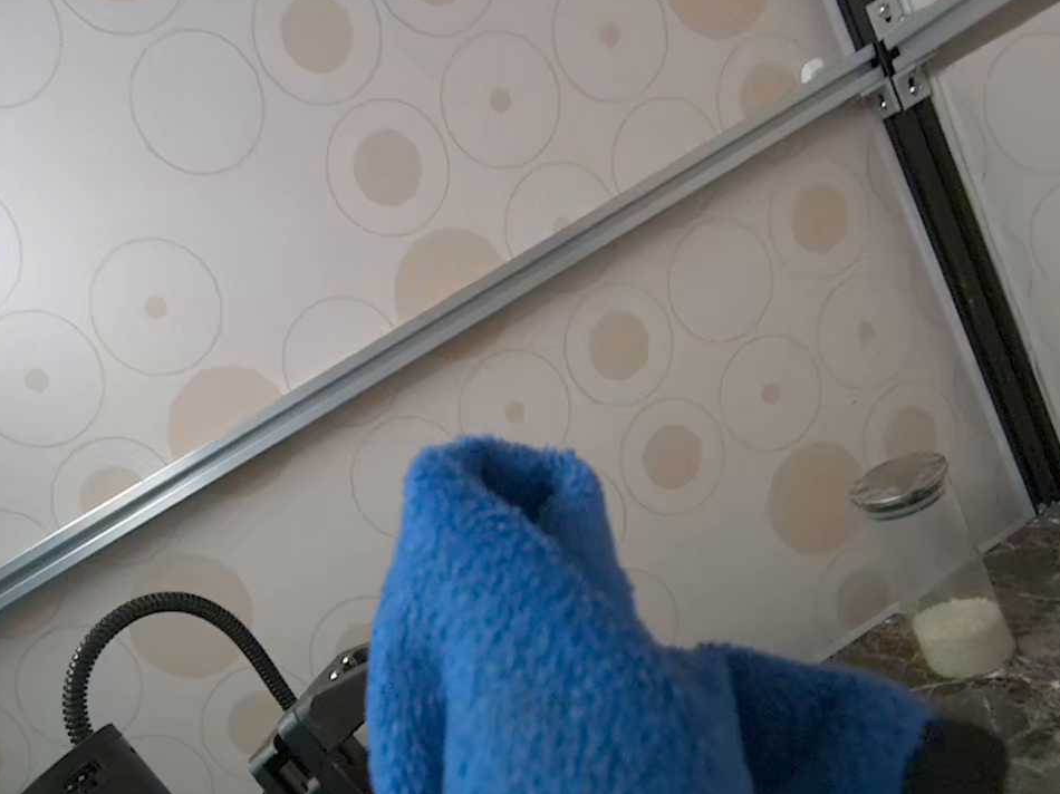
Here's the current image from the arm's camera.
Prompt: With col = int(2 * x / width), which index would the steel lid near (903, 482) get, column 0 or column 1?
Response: column 1

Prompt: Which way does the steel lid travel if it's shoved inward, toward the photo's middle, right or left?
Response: left

